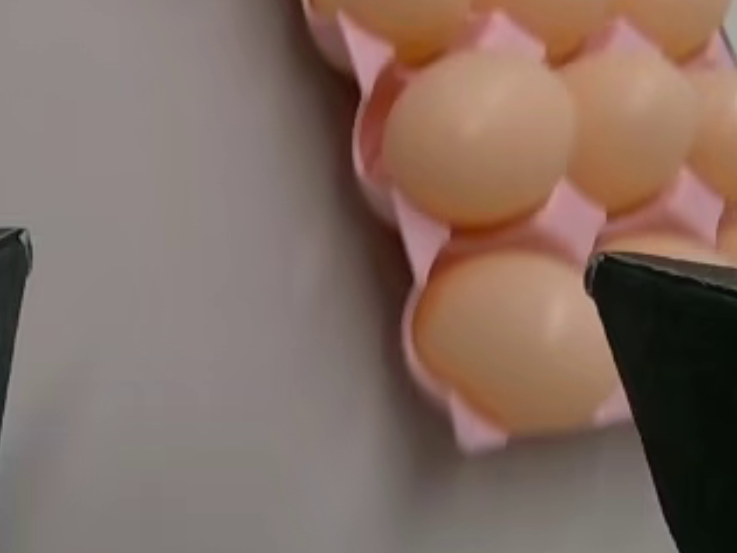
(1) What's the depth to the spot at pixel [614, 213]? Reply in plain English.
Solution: About 0.243 metres from the camera.
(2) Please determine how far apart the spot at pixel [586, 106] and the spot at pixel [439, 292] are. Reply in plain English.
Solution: Estimated: 0.068 metres.
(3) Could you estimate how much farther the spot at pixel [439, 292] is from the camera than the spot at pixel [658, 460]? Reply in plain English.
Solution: Roughly 0.110 metres farther from the camera.
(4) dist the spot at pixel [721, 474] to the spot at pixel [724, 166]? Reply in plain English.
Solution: Around 0.193 metres, point to point.
